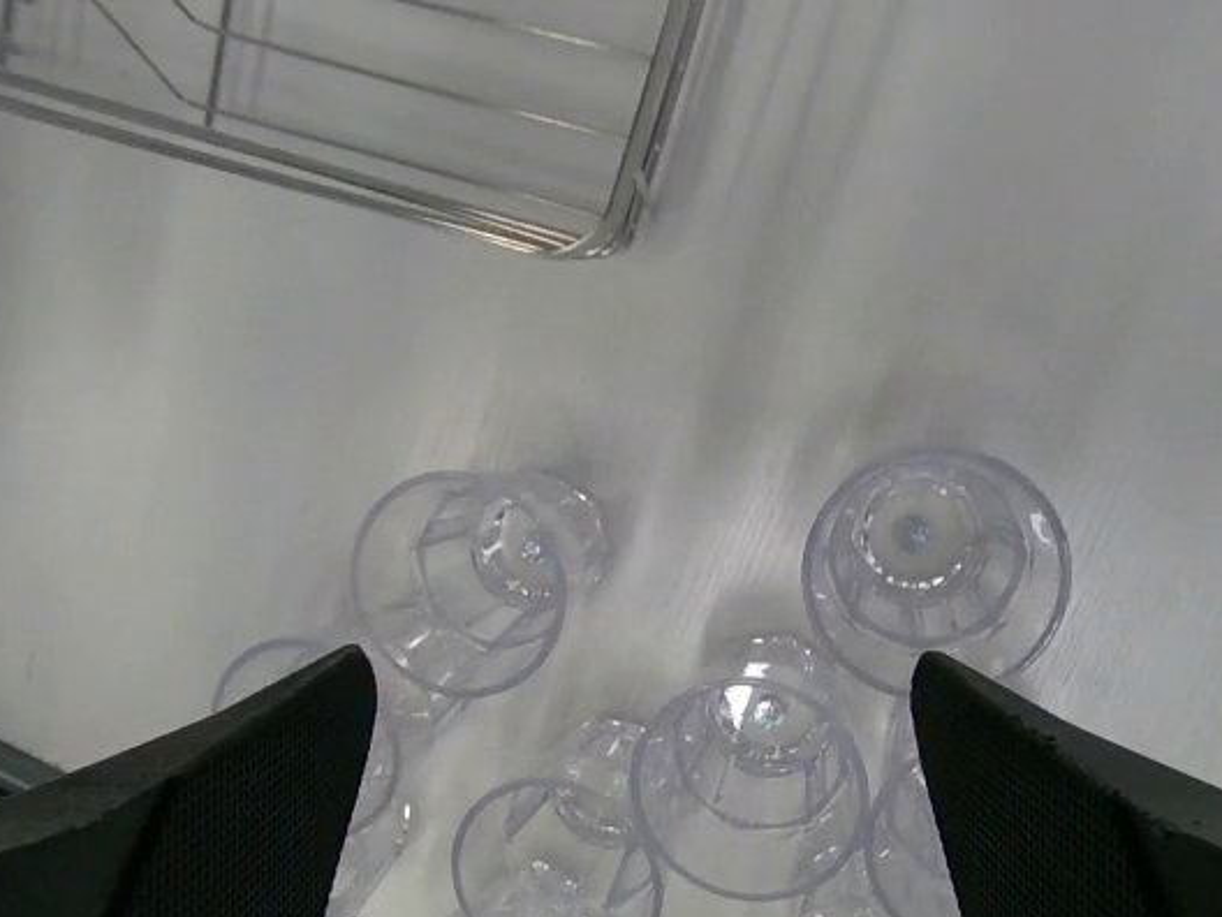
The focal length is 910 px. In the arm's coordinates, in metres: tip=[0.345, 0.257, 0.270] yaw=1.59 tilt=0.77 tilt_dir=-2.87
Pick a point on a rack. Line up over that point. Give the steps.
Rack: at (498, 121)
Where the gripper would land: (780, 525)
Error right in the picture ~ -0.123 m
Error up in the picture ~ 0.169 m
Picture right, in the arm's axes = (cos(yaw), sin(yaw)) = (cos(1.59), sin(1.59)) = (-0.019, 1.000)
Picture up, in the arm's axes = (-sin(yaw), cos(yaw)) = (-1.000, -0.019)
Move = error right * picture right + error up * picture up = -0.123 * (-0.019, 1.000) + 0.169 * (-1.000, -0.019) = (-0.167, -0.126) m
New position = tip + move = (0.345, 0.257) + (-0.167, -0.126) = (0.178, 0.131) m
Distance to move = sqrt((-0.167)**2 + (-0.126)**2) = 0.209 m
Lined up before the move (within 0.02 m)? 0.209 >= 0.02, so no
